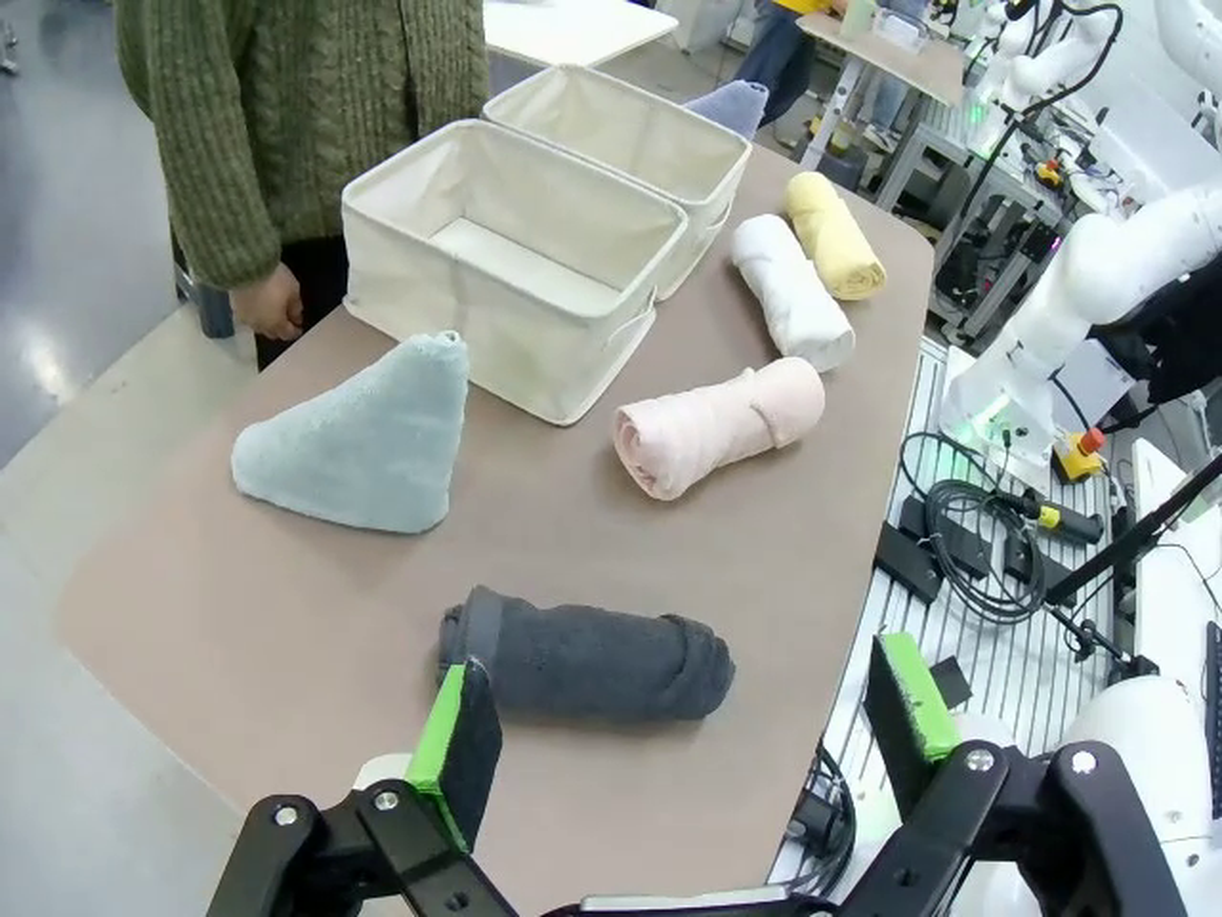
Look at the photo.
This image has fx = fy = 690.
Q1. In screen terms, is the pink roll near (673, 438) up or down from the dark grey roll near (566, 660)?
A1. up

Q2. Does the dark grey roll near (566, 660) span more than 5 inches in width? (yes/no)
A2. No

